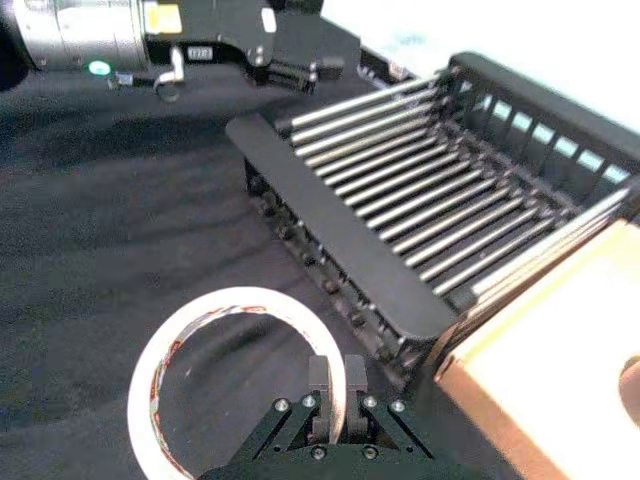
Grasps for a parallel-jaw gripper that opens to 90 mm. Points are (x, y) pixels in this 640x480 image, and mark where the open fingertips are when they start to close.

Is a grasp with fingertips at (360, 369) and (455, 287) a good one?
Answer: No

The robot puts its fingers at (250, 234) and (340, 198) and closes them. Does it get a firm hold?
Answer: Yes

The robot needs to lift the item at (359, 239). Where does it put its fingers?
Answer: [[253, 250], [382, 233]]

